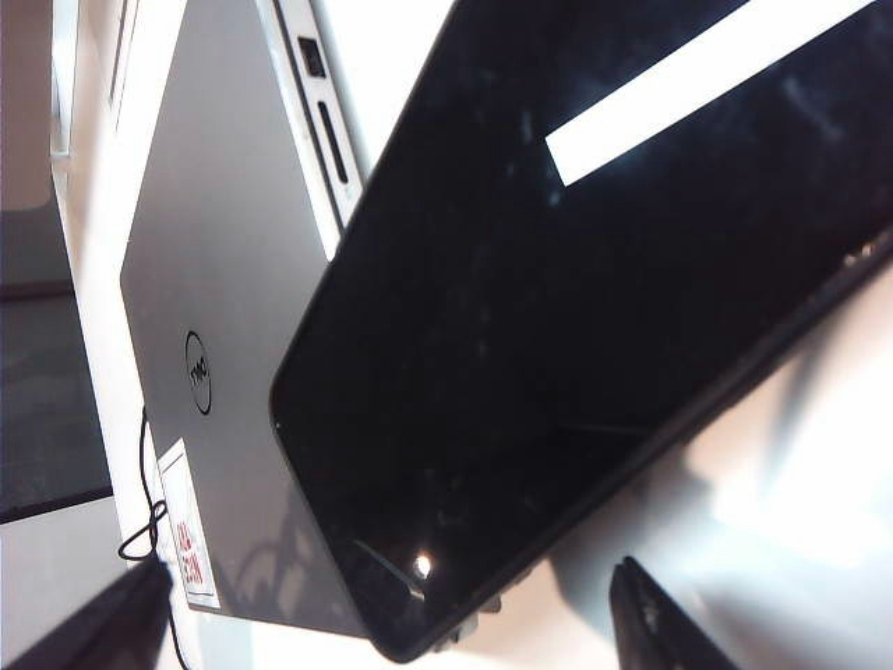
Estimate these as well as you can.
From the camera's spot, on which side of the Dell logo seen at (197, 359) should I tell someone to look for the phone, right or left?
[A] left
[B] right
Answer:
B
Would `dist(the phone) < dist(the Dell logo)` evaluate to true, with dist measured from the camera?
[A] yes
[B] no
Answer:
A
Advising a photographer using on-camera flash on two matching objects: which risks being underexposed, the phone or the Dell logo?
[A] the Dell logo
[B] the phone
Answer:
A
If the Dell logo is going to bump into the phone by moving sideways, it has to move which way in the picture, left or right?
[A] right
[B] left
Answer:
A
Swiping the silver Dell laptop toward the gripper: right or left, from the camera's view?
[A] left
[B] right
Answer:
B
